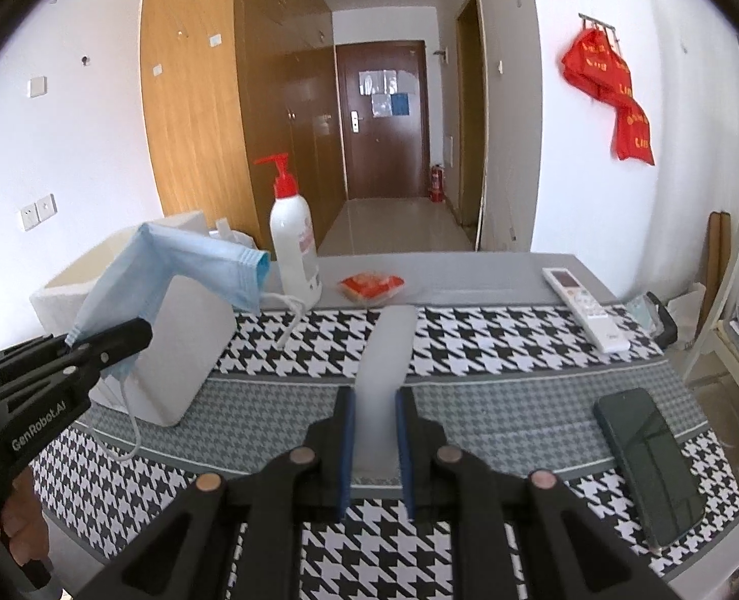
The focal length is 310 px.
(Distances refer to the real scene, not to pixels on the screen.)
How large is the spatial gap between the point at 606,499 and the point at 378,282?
352 millimetres

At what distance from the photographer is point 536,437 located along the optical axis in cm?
21.6

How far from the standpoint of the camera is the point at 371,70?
114.37 inches

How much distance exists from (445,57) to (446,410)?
354.3cm

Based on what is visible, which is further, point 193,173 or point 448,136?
point 448,136

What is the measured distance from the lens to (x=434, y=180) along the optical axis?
11.186ft

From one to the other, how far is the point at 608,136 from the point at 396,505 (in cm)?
152.0

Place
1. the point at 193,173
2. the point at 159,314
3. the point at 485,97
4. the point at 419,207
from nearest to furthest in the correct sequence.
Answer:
the point at 159,314 → the point at 193,173 → the point at 485,97 → the point at 419,207

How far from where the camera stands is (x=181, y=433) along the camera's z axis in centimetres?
24.2

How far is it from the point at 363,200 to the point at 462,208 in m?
1.45

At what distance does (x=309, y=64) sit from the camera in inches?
78.54

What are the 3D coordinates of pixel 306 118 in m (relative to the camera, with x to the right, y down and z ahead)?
(-0.484, -1.389, 2.047)

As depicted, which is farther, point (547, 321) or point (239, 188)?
point (239, 188)

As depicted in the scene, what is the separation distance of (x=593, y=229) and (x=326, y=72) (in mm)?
2816

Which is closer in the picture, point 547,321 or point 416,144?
point 547,321

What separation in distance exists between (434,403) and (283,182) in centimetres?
28.5

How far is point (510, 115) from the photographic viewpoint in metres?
1.27

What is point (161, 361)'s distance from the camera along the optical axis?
236 millimetres

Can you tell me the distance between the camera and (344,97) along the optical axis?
3.11m

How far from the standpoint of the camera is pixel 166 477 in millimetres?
199

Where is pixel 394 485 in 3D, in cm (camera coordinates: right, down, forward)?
(1.8, 13.6, 19.9)

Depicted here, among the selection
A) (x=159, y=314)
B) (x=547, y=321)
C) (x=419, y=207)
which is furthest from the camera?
(x=419, y=207)

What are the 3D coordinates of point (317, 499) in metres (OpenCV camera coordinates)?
(-0.012, 0.047, 0.062)
